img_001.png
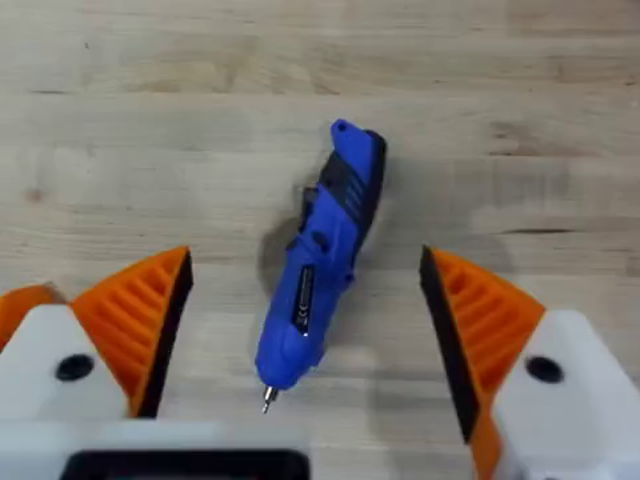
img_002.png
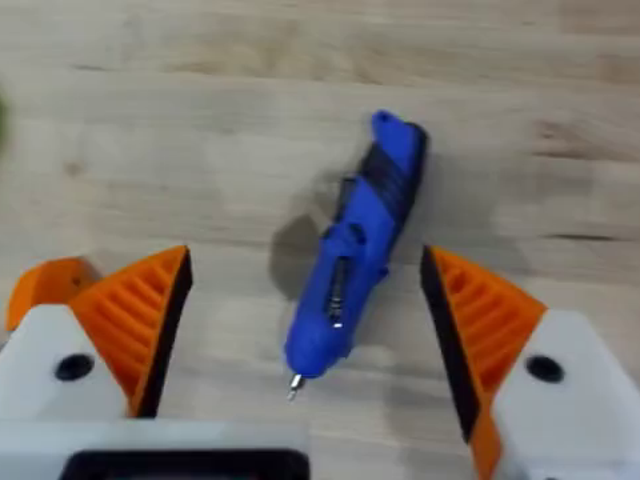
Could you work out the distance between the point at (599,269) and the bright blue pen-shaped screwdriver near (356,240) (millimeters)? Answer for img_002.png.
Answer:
About 191 millimetres, straight-line.
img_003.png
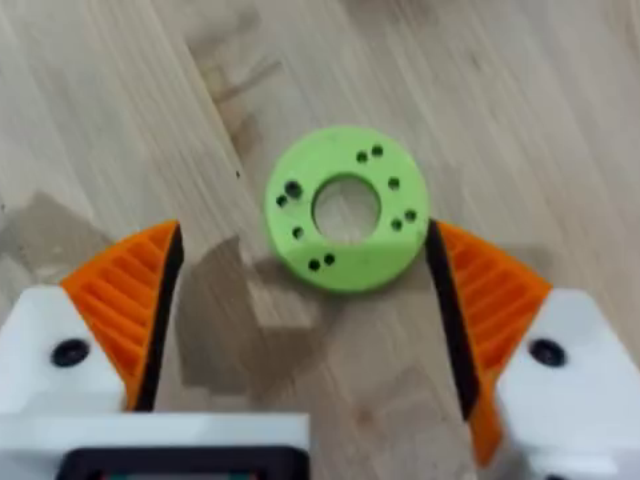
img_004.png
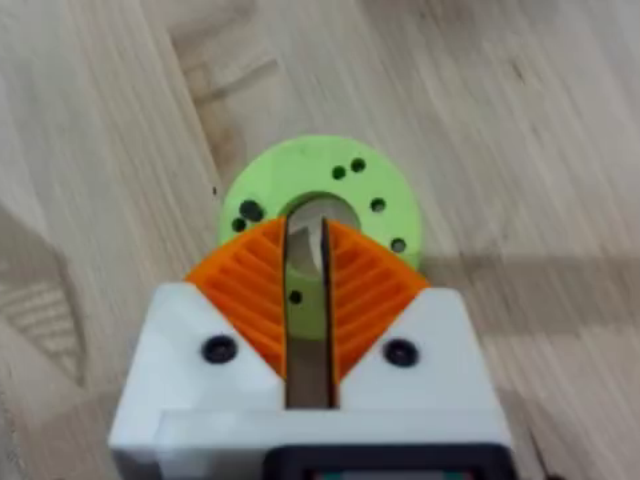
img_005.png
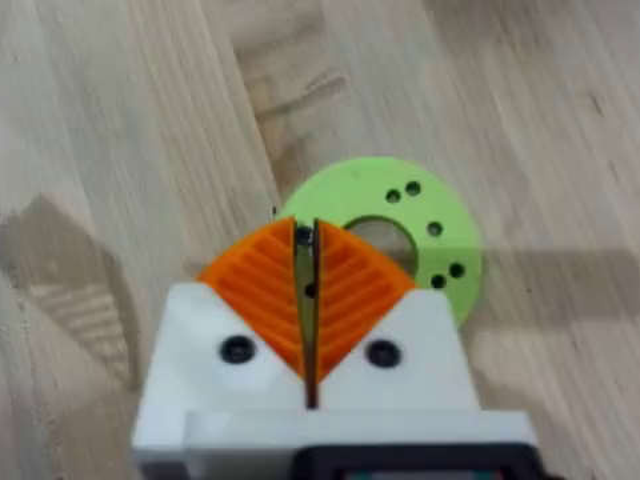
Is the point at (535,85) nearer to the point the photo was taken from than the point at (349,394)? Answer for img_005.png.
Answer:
No.
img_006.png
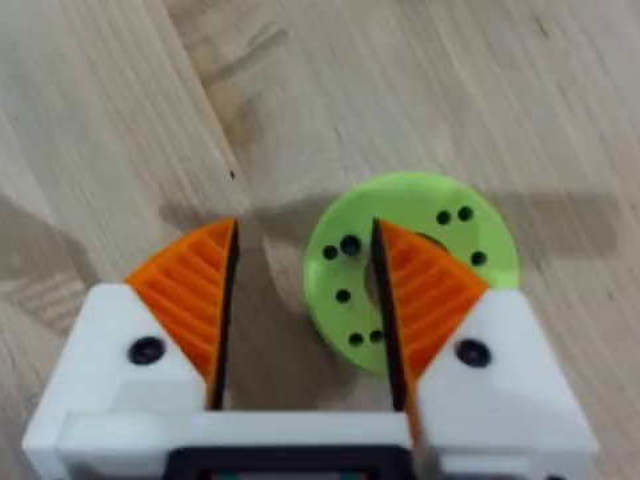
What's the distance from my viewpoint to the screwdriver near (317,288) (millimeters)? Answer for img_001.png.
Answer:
Estimated at 354 millimetres.
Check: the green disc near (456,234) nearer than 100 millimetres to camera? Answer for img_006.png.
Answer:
No.
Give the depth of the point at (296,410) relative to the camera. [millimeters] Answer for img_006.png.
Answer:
The camera is 222 millimetres from the point at (296,410).
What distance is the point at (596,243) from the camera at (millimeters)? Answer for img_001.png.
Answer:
About 390 millimetres from the camera.
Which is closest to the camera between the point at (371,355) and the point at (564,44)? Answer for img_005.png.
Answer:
The point at (371,355) is closest.
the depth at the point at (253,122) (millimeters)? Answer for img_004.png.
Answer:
Around 237 millimetres.
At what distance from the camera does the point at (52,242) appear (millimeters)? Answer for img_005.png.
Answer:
235 millimetres.
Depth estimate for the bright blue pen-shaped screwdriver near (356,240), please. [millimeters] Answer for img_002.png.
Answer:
I'd say 349 millimetres.
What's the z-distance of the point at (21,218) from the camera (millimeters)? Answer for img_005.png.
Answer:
238 millimetres or so.
